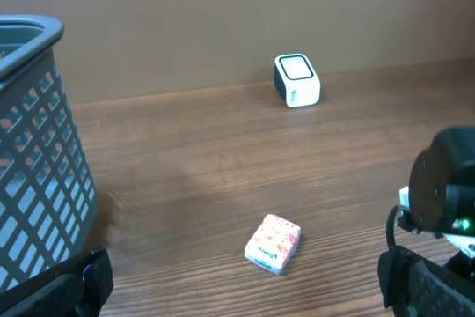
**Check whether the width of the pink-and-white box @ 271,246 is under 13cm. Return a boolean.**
true

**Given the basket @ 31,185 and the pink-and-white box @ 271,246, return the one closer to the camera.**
The basket is the nearer one.

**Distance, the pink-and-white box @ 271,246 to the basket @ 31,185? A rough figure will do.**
approx 29cm

